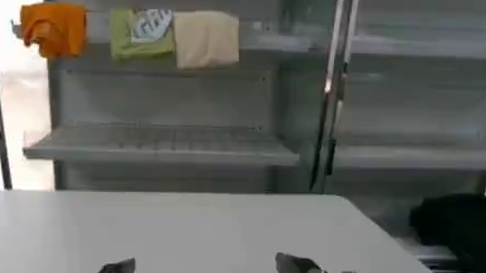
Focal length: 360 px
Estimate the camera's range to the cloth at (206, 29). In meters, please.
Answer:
Approximately 1.054 m.
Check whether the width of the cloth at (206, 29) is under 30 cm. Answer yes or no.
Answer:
Yes.
